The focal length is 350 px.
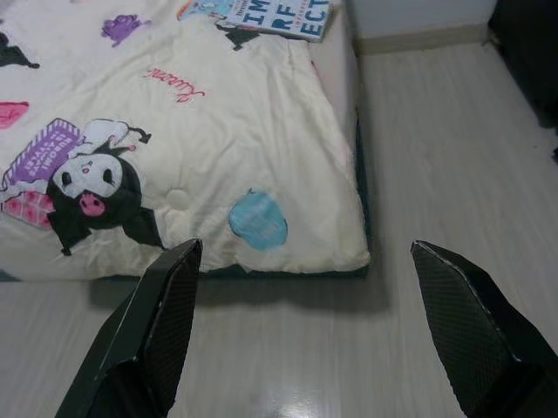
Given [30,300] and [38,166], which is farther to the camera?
[30,300]

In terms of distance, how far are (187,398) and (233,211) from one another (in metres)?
0.443

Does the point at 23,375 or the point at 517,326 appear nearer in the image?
the point at 517,326

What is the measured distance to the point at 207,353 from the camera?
30.40 inches

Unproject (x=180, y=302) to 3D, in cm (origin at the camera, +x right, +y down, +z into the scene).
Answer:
(-2.5, 2.4, 9.0)

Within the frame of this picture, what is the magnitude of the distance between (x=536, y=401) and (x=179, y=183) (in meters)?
0.512

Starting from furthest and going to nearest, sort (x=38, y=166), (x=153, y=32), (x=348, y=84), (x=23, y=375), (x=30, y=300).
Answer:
(x=30, y=300) → (x=23, y=375) → (x=153, y=32) → (x=348, y=84) → (x=38, y=166)

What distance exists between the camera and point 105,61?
69.7 centimetres

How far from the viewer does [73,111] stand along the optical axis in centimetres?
60.8

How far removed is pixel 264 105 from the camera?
54.0 centimetres

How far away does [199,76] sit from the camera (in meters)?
0.615

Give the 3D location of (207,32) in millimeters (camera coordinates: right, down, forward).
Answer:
(-139, -343, 701)

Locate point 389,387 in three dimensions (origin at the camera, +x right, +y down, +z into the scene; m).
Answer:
(0.208, 0.338, 0.679)

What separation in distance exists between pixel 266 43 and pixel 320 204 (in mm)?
339

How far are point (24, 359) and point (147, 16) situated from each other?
2.766ft

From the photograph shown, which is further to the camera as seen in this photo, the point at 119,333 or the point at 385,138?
the point at 385,138

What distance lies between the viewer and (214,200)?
1.726ft

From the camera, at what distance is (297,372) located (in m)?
0.720

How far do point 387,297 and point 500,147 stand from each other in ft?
1.777

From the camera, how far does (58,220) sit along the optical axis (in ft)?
1.853

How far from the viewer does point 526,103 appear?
1046mm

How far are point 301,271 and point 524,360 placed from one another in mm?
475

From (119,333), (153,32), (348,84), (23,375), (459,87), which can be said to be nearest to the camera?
(119,333)
